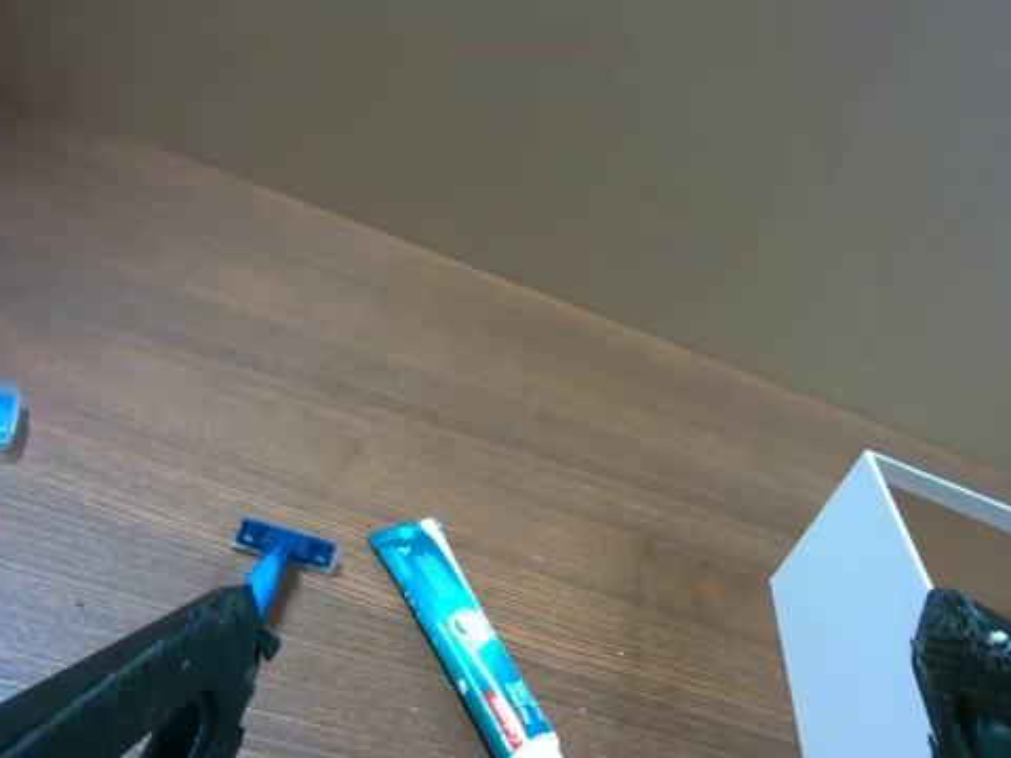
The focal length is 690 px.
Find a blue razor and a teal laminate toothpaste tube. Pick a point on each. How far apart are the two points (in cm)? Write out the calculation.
Blue razor: pixel (283, 546), depth ~ 27.7 cm
Teal laminate toothpaste tube: pixel (409, 546), depth ~ 30.8 cm
Gap in the image plane ~ 4.4 cm
Depth gap = 30.8 - 27.7 = 3.1 cm
Distance = sqrt(gap in the image plane**2 + depth gap**2) = sqrt(4.4**2 + 3.1**2) = 5.4 cm
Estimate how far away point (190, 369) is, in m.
0.363
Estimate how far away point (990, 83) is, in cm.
50.5
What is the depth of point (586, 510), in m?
0.391
